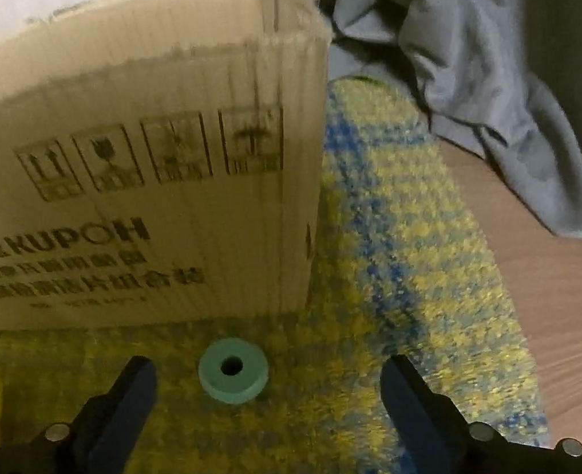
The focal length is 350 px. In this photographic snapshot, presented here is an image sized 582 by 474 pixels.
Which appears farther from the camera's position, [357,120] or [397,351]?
[357,120]

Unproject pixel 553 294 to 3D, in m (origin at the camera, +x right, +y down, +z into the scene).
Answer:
(0.184, 0.035, 0.194)

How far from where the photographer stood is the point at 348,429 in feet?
0.46

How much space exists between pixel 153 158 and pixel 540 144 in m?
0.31

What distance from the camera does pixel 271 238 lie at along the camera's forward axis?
4.86 inches

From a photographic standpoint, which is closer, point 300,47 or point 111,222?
point 300,47

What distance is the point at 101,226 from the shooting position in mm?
105

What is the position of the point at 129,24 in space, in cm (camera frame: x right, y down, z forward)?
(-9.0, -12.5, 16.1)

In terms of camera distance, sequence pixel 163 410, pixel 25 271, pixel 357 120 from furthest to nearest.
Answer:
1. pixel 357 120
2. pixel 163 410
3. pixel 25 271

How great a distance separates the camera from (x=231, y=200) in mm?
105

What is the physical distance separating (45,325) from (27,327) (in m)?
0.02

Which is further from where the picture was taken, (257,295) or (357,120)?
(357,120)

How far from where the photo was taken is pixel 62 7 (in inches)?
8.65

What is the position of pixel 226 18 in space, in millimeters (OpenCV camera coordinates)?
(-34, -125, 170)

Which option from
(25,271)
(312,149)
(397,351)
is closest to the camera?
(312,149)

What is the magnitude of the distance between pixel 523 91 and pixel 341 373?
30.4 cm

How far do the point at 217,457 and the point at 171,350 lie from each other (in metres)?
0.06

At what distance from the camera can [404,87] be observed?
33.5 cm

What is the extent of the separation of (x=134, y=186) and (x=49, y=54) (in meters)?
0.16

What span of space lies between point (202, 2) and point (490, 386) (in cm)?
25.7

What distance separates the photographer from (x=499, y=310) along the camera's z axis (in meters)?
0.18

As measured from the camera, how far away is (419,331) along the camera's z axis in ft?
0.57

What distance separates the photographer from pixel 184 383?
15.4cm
